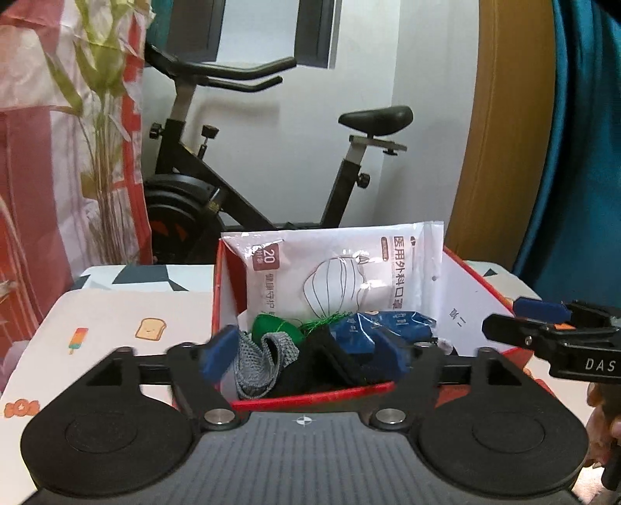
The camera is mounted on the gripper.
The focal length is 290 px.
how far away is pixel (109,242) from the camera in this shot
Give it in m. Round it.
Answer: 0.54
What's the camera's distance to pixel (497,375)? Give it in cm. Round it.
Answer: 7
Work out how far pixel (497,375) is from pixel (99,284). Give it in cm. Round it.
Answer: 54
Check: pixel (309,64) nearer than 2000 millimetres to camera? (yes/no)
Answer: Yes
